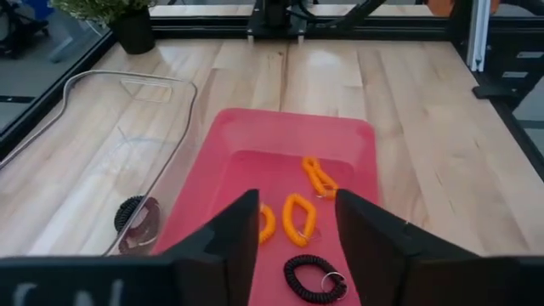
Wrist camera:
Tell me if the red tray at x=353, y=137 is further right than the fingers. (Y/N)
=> Y.
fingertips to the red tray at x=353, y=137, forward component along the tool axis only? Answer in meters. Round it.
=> 0.25 m.
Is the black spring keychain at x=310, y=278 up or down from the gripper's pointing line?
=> Down.
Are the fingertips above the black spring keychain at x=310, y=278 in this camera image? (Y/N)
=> Y.
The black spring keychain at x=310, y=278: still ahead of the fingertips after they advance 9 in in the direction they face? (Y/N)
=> N.
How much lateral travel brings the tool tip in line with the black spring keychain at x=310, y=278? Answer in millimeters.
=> Right 25 mm.
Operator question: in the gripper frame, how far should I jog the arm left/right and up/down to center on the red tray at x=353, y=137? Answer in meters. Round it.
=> Right 0.09 m and down 0.04 m.
